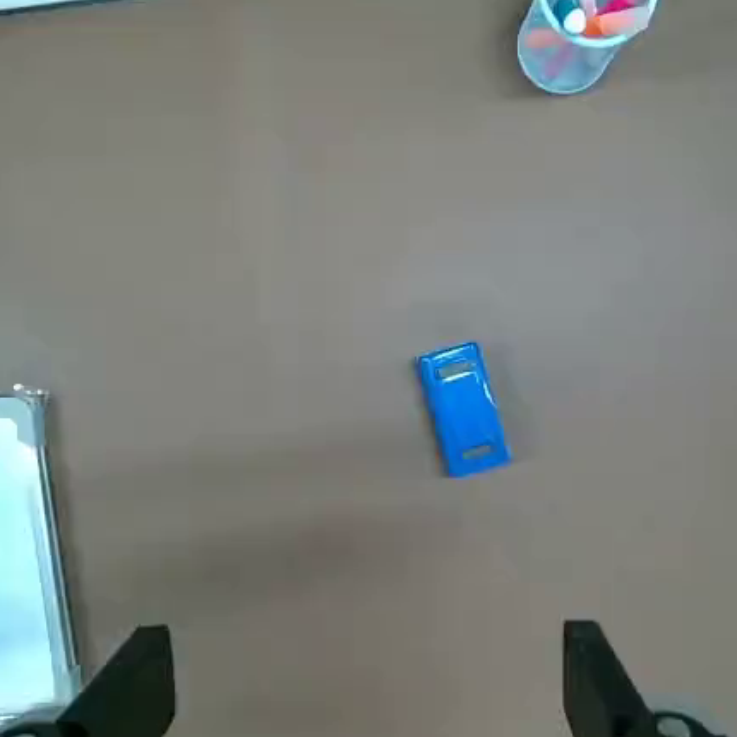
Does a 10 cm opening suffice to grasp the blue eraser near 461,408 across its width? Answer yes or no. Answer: Yes
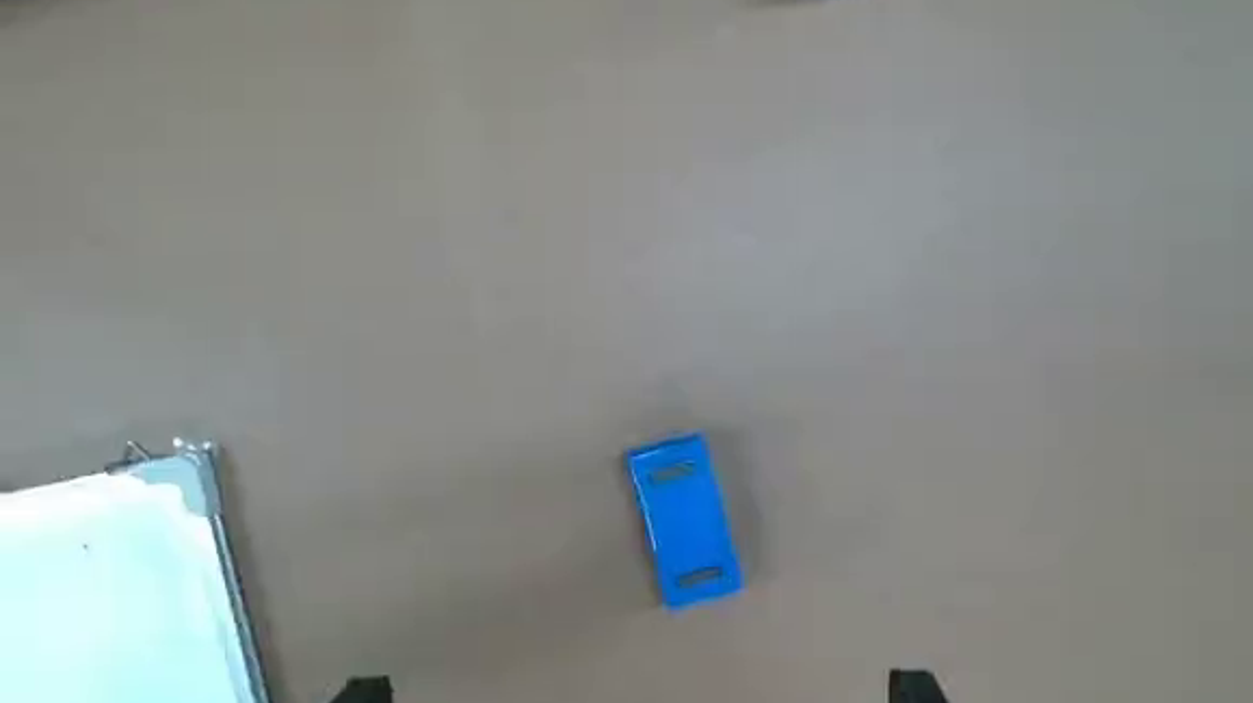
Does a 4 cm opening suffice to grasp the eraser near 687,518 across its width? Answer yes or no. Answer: No
